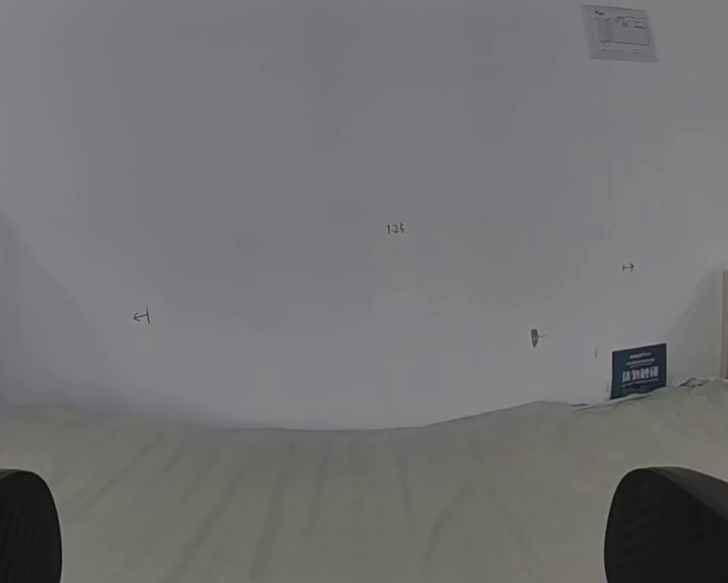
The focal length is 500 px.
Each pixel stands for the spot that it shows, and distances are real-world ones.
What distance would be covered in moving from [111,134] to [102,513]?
923 mm

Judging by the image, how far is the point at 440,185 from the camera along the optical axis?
1.16 m

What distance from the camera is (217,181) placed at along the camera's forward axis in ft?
3.78

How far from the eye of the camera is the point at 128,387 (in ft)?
3.91

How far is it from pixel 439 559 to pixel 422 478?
0.831 ft

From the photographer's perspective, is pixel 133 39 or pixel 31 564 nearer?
pixel 31 564

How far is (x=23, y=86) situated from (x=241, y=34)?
67.4 centimetres

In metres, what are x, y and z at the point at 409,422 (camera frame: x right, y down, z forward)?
(0.114, 0.324, 1.206)

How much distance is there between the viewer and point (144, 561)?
571mm

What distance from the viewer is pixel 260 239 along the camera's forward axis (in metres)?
1.17

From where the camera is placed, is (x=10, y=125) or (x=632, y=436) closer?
(x=632, y=436)

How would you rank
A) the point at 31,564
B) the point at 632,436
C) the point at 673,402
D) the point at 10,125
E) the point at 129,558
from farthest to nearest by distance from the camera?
the point at 10,125, the point at 673,402, the point at 632,436, the point at 129,558, the point at 31,564

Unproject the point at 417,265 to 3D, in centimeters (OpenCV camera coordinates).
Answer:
(12.7, -6.1, 117.7)

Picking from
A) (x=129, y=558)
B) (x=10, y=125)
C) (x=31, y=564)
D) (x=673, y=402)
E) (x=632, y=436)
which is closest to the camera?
(x=31, y=564)

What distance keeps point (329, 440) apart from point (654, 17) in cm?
142.8

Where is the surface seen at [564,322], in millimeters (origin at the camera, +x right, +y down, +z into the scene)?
(506, 86, 1197)

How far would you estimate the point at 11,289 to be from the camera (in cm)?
116.8

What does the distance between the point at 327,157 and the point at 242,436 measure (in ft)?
2.23

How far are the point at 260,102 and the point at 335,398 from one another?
2.455 ft

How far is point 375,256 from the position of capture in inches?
46.21

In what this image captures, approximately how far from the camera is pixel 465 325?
1191 mm

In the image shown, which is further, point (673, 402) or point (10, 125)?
point (10, 125)

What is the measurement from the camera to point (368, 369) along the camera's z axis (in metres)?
1.19
